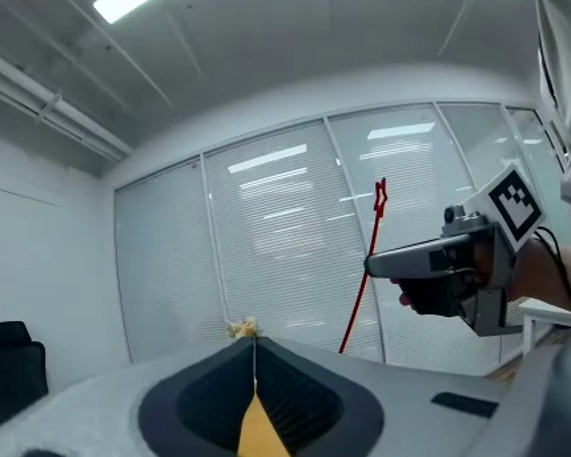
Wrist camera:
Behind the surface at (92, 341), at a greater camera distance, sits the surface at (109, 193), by 0.5 m.
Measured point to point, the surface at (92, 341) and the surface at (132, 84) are 2.8 m apart.
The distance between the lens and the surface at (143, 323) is 1.4 m.
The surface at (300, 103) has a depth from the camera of 1.7 m.
